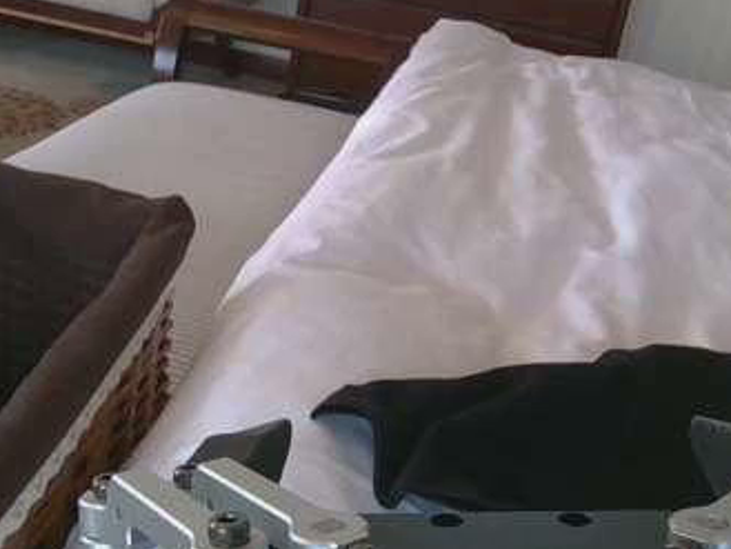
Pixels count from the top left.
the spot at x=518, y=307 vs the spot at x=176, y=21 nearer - the spot at x=518, y=307
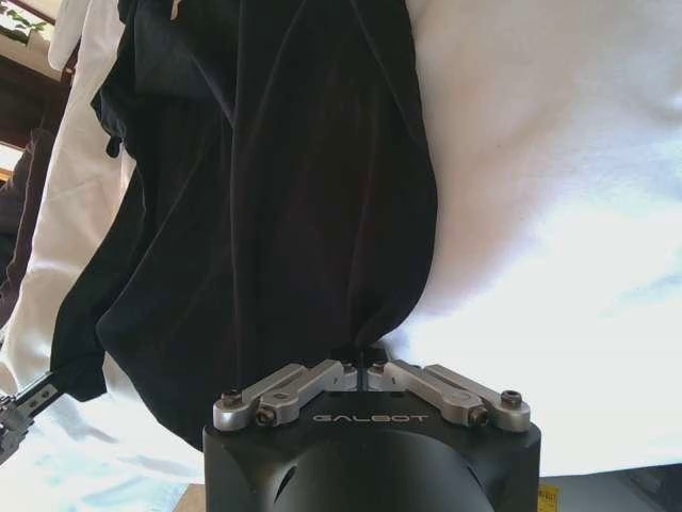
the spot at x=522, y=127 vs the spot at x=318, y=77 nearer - the spot at x=522, y=127
